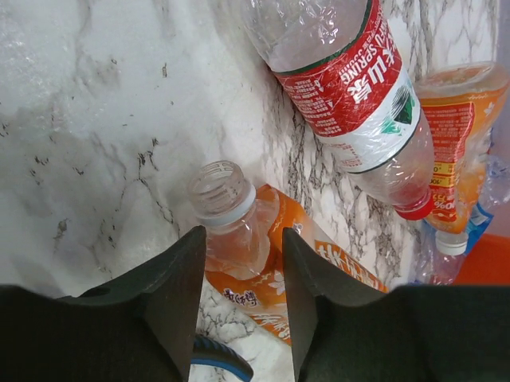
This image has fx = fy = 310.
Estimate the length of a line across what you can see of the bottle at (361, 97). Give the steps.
True span ≈ 6.4 cm
Opposite edges: (306, 119), (409, 79)
Apparent span = √((409 - 306)² + (119 - 79)²) = 110 px
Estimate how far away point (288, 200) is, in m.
0.177
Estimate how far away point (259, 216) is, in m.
0.162
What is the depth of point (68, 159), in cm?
12.6
